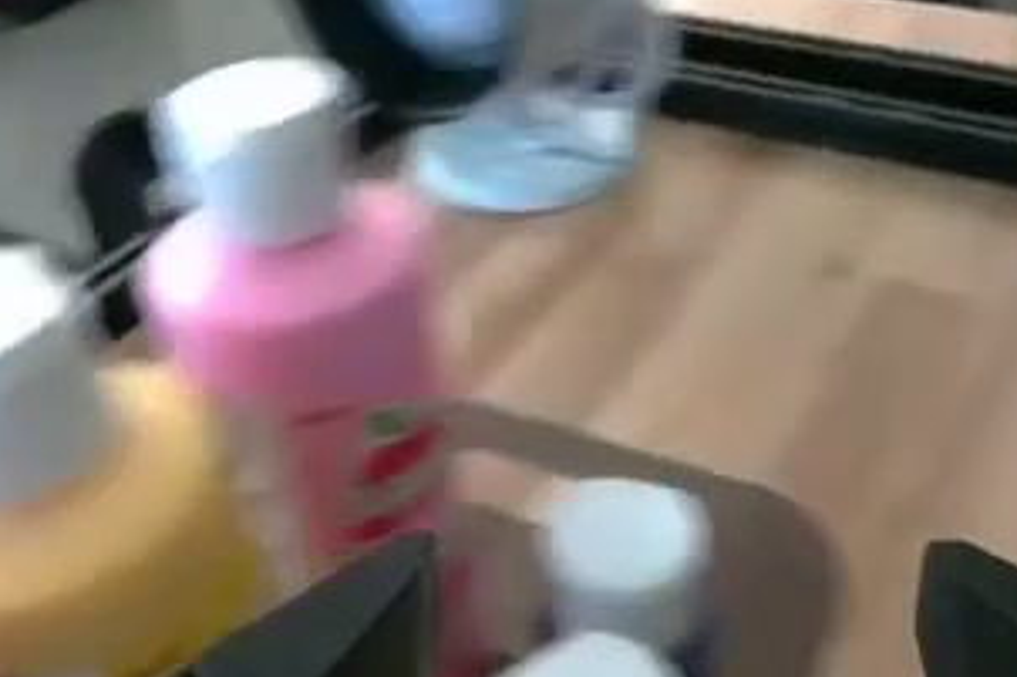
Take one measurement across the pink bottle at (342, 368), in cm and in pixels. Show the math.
Actual span ≈ 9.1 cm
Edges: (189, 82), (427, 528)
Span in pixels = √((427 - 189)² + (528 - 82)²) = 506 px
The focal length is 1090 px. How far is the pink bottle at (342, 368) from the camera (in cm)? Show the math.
Distance = focal length · actual span / span in pixels = 1090 · 9.1 / 506 = 19.6 cm
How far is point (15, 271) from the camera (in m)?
0.138
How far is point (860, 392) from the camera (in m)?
0.371
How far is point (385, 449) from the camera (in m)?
0.199
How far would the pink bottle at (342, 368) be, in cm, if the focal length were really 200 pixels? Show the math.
Distance = focal length · actual span / span in pixels = 200 · 9.1 / 506 = 3.6 cm
